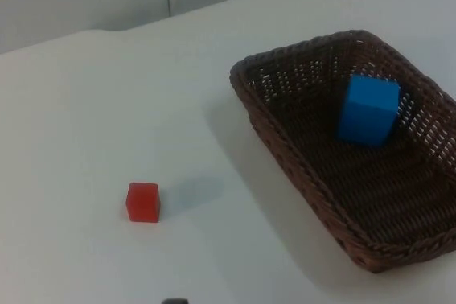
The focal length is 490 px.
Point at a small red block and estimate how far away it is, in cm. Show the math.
Pixel: (143, 202)
Opposite edges: (142, 182), (142, 222)
Span in the image = 222 − 182 = 40 px
Actual span ≈ 4.0 cm
Distance from the camera = focal length × actual span ÷ span in the image = 490 × 4.0 ÷ 40 = 49.0 cm
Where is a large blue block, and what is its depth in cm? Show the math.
Pixel: (368, 109)
Opposite edges: (362, 144), (377, 77)
Span in the image = √((377 − 362)² + (144 − 77)²) = 69 px
Actual span ≈ 7.2 cm
Distance from the camera = focal length × actual span ÷ span in the image = 490 × 7.2 ÷ 69 = 51.1 cm
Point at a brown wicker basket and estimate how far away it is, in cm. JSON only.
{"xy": [296, 167], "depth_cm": 45.4}
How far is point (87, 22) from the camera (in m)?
0.726
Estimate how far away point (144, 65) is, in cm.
67.5
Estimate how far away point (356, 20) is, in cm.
73.0
